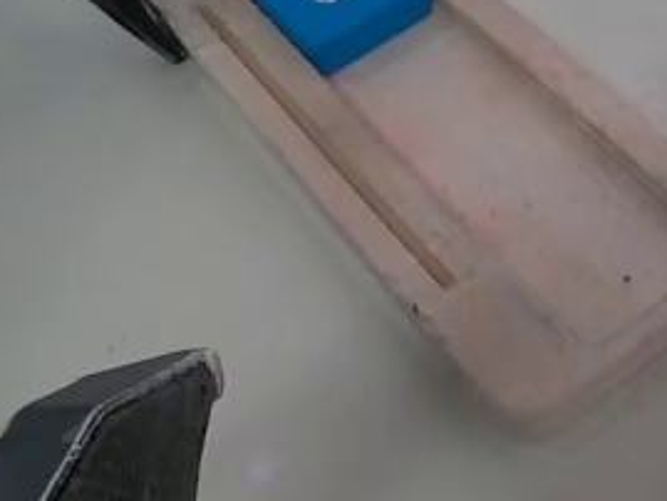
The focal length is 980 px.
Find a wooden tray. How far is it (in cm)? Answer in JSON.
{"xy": [546, 236], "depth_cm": 18.2}
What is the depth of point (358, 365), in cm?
17.8
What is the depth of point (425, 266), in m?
0.185
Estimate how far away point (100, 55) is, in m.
0.239
